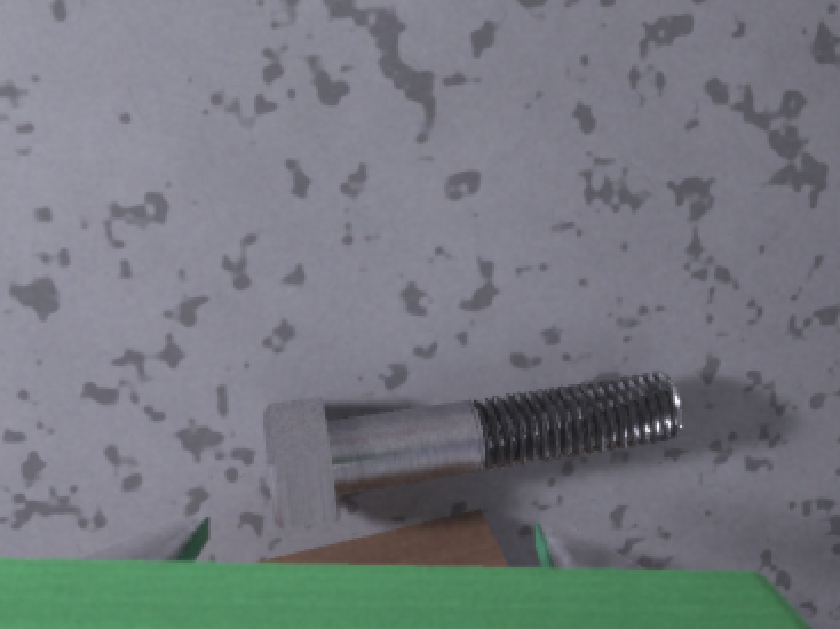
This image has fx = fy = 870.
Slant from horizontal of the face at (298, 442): 60°
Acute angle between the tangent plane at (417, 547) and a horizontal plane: 90°
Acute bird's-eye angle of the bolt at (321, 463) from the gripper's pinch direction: 4°
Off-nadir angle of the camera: 22°
